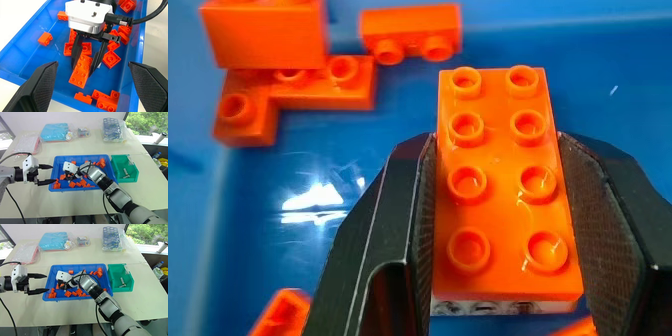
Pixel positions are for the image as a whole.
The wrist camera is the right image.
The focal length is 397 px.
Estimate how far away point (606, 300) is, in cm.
7.0
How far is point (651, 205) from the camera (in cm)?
6.6
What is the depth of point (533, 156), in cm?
10.0
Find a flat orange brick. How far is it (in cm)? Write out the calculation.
Position in the image: (503, 179)
Edge pixels: (507, 68), (507, 313)
Size in pixels = 313 - 68 = 245 px
True size ≈ 6.4 cm
Distance from the camera = focal length · true size / size in pixels = 397 · 6.4 / 245 = 10.4 cm
